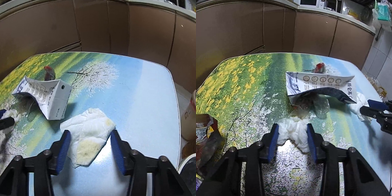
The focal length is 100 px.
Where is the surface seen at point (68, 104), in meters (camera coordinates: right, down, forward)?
(-0.050, 0.010, 0.168)

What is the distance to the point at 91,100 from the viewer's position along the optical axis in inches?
6.67

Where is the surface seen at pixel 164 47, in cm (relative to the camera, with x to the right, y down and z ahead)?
(59.0, -45.2, 69.0)

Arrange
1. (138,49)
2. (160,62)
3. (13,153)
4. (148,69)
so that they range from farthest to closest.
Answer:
(138,49), (160,62), (148,69), (13,153)

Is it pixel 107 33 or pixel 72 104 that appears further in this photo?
pixel 107 33

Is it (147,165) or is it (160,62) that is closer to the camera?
(147,165)

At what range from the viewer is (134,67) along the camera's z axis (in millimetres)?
236

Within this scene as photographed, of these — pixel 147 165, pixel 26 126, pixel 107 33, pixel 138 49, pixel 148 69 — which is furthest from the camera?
pixel 138 49

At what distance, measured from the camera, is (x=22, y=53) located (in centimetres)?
36.2

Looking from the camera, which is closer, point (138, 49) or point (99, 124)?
point (99, 124)

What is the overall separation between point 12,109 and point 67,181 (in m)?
0.194

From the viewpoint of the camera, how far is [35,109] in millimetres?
164

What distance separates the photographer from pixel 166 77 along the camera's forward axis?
20.5 cm

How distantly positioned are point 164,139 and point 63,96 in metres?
0.152

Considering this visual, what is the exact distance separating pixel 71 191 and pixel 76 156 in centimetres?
4.7

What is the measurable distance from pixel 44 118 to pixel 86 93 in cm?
8.4

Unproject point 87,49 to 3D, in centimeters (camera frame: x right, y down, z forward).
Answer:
(-6.7, -33.9, 64.9)

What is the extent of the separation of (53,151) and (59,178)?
0.168ft

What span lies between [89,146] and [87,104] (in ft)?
0.237

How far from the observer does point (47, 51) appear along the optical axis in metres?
0.463

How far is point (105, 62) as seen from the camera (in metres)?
0.258

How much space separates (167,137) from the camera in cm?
11.3

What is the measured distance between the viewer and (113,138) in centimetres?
10.6
